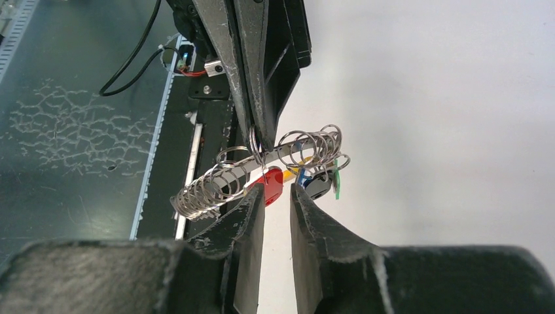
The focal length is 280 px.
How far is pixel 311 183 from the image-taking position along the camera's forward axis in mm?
169

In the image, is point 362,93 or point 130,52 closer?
point 362,93

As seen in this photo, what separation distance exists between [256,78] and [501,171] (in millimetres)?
420

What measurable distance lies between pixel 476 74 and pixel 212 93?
0.437 m

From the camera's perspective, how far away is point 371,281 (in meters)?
0.033

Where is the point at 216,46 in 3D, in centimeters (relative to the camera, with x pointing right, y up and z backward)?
(-3.4, 5.9, -14.9)

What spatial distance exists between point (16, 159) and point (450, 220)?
692mm

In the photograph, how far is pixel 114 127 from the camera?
1.563ft

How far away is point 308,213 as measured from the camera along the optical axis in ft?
0.336

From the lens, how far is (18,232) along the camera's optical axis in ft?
1.407

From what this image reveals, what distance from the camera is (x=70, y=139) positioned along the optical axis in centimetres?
47.6

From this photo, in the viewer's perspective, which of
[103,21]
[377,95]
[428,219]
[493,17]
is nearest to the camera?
[428,219]

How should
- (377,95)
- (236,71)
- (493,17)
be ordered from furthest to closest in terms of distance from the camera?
1. (493,17)
2. (377,95)
3. (236,71)

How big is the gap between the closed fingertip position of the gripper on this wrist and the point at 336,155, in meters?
0.045

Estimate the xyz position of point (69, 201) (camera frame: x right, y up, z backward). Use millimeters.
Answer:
(-331, -70, -438)

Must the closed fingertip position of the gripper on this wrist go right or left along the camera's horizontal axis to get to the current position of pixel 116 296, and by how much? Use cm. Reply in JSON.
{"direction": "left", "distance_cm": 1.6}

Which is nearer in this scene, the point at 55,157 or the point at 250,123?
the point at 250,123

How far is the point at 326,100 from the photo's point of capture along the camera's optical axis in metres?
0.463

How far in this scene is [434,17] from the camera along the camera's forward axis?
0.500 m

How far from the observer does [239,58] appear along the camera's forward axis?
0.148 m

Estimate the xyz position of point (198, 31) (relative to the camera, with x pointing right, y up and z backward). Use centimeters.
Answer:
(-11.5, 17.8, -39.5)

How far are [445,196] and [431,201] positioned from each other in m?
0.021

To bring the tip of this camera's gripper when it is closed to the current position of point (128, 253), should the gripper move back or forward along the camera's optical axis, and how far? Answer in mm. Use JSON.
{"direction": "back", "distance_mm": 117}

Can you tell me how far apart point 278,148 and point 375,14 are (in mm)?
475

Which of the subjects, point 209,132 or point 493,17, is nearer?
point 209,132

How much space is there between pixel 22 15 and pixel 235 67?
724 mm

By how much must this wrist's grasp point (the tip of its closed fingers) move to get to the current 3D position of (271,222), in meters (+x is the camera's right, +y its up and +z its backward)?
(-0.011, -0.076, -0.255)
